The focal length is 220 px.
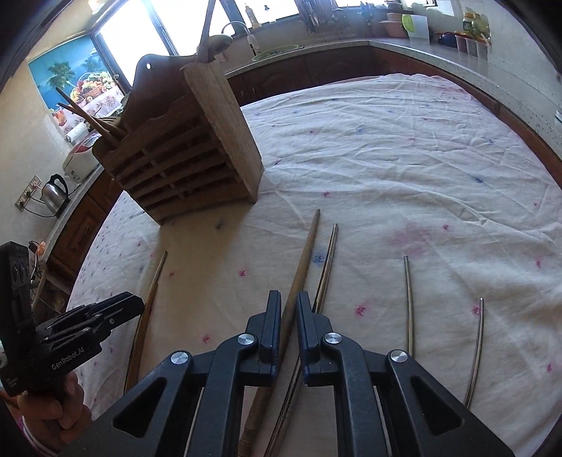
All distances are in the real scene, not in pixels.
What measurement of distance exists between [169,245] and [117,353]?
0.134 metres

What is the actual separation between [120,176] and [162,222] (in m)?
0.083

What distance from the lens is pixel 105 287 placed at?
0.213 meters

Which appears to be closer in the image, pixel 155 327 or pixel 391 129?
pixel 155 327

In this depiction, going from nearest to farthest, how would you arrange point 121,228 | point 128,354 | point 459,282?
point 459,282
point 128,354
point 121,228

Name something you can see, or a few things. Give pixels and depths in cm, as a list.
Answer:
- metal chopstick (326, 266): 13.9 cm
- wooden chopstick (303, 266): 14.4 cm

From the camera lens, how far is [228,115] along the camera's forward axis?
0.523ft

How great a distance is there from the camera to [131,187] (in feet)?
0.629

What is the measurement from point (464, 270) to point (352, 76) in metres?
1.215

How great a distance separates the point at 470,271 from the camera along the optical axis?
100mm

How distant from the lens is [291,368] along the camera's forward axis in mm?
107

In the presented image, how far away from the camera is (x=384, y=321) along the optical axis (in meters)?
0.107

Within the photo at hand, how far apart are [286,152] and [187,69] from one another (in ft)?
0.499

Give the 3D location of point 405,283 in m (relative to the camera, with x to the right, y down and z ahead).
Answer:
(0.072, 0.025, 0.115)

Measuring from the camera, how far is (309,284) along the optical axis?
13.6 cm

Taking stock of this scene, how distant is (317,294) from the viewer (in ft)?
0.427

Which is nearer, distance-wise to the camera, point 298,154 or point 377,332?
point 377,332

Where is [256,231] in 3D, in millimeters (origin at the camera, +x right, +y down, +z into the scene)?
(-24, -8, 179)
